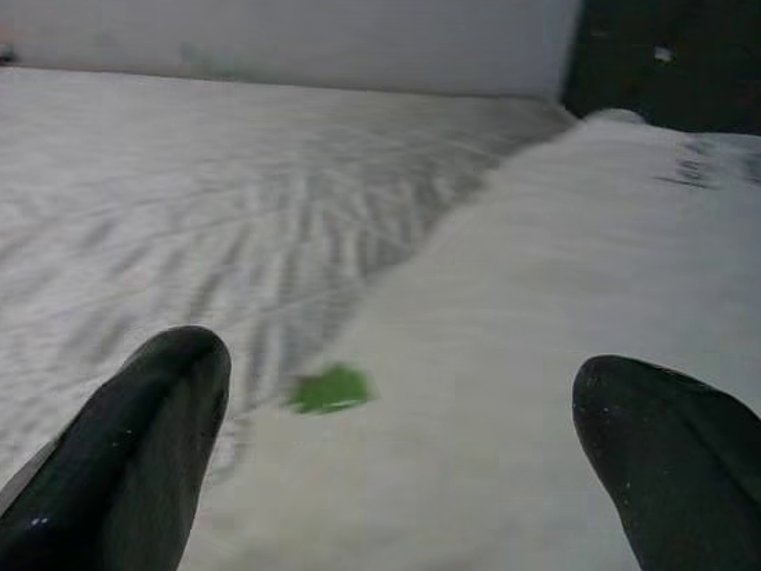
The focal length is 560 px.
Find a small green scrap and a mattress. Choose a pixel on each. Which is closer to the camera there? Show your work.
Small green scrap: pixel (341, 386), depth ≈ 25.1 cm
Mattress: pixel (108, 210), depth ≈ 67.6 cm
Comparison: 25.1 < 67.6
Closer to the camera: small green scrap
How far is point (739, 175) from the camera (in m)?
0.362
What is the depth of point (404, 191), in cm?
78.6
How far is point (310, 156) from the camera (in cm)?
88.5
